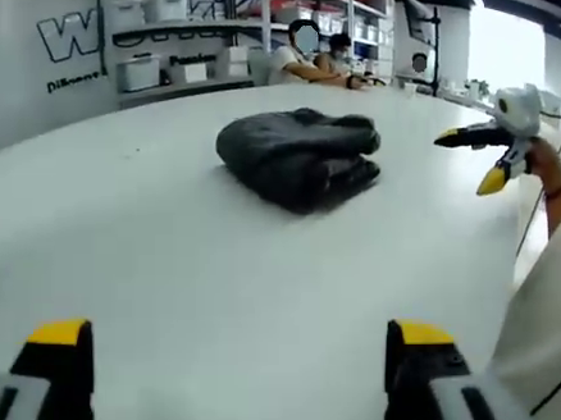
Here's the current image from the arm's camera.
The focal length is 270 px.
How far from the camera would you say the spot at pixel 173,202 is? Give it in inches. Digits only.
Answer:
12.5
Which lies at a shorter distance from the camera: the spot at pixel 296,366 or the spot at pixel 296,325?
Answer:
spot at pixel 296,366
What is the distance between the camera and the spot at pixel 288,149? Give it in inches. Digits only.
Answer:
12.1
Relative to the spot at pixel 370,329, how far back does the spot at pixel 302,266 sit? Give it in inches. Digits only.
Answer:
2.2
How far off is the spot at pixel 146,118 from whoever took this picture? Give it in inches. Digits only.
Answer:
28.8
